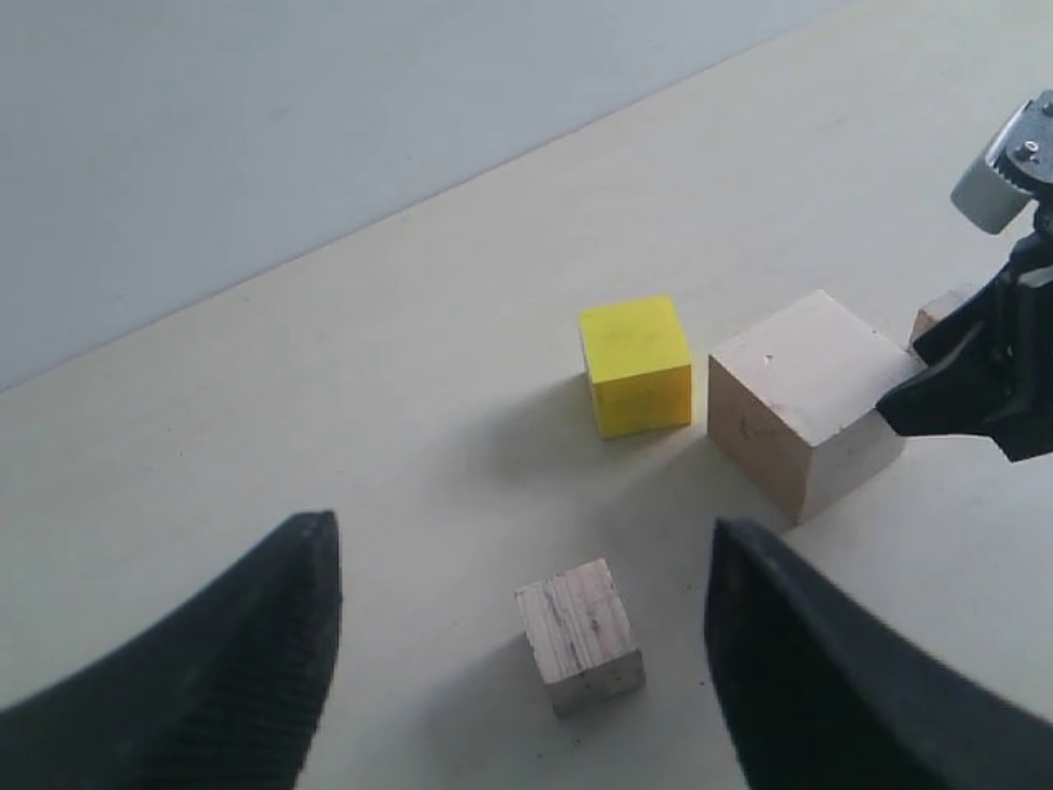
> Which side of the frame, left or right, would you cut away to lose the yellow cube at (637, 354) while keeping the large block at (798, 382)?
left
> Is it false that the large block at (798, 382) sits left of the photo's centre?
yes
